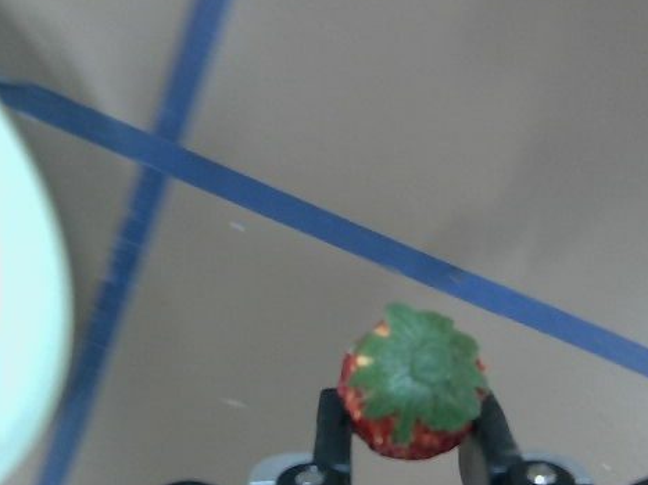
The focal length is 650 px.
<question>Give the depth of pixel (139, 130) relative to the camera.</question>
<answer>about 19.7 centimeters</answer>
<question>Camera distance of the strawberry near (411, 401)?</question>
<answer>about 12.7 centimeters</answer>
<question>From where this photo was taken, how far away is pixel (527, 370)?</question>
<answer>about 22.2 centimeters</answer>
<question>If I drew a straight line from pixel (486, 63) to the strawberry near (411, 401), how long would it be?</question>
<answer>about 10.9 centimeters</answer>
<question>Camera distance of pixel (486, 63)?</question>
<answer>about 19.0 centimeters</answer>
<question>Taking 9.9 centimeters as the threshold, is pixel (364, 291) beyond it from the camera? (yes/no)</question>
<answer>yes</answer>
